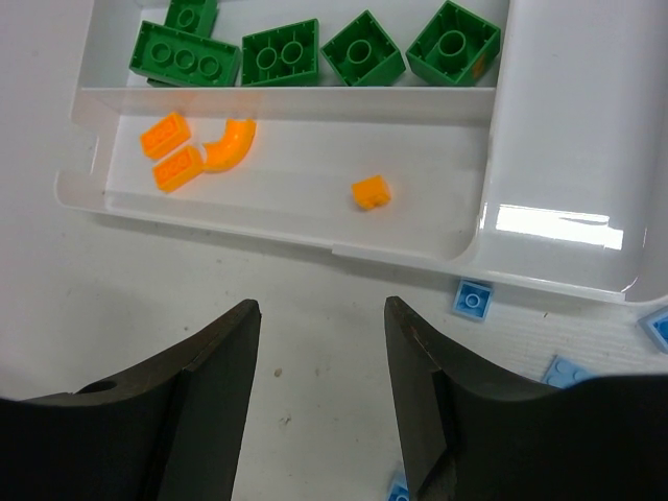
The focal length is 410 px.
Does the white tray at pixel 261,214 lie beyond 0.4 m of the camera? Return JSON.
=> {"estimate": false}
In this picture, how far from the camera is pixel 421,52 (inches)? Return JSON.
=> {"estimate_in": 8.0}
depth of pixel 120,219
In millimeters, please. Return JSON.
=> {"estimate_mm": 291}
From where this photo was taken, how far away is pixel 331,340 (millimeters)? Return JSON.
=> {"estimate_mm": 229}
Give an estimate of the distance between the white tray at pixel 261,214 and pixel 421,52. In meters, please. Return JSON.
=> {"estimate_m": 0.124}
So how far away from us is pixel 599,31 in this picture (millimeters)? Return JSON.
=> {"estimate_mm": 195}
